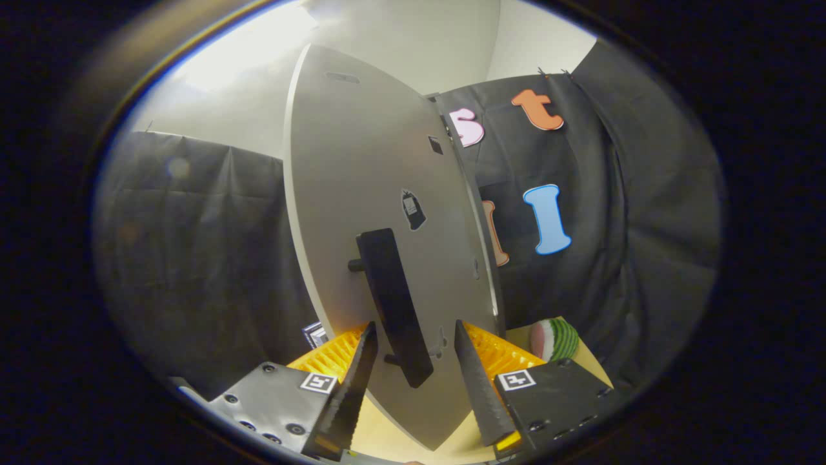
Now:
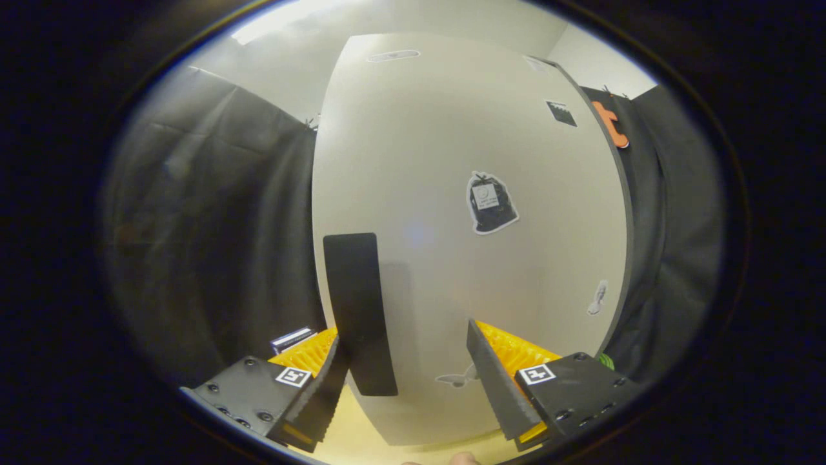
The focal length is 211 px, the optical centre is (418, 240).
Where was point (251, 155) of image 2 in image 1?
[261, 201]
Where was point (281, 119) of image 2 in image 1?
[276, 166]
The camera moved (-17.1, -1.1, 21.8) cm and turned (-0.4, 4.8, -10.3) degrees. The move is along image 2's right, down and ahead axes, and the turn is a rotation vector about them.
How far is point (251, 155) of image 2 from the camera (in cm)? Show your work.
Match in image 1: (261, 201)
Lens distortion: too large to triangulate
Estimated depth ≈ 54.0 cm
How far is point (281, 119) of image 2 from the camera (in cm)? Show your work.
Match in image 1: (276, 166)
Lens distortion: too large to triangulate
Estimated depth ≈ 66.7 cm
